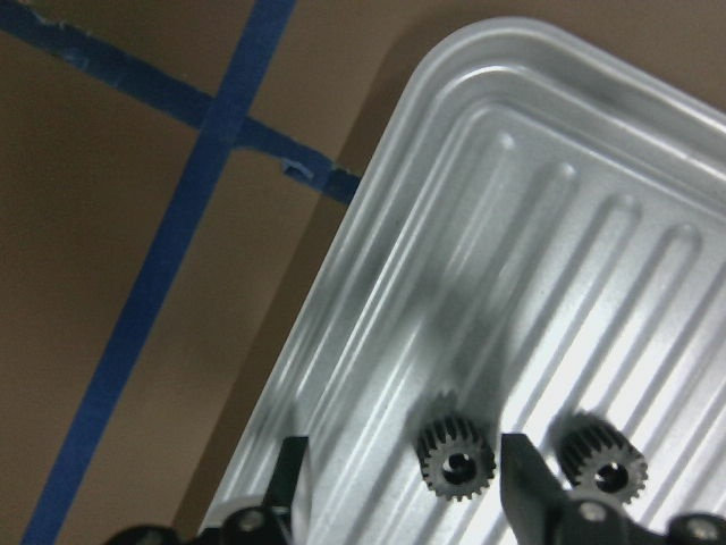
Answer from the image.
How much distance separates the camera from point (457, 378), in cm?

15.6 cm

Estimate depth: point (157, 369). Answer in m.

0.157 m

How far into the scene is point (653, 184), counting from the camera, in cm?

14.7 cm

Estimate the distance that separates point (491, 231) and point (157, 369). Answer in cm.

10.7 cm

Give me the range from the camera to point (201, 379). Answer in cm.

15.8 cm

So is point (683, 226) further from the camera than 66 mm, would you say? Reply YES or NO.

YES

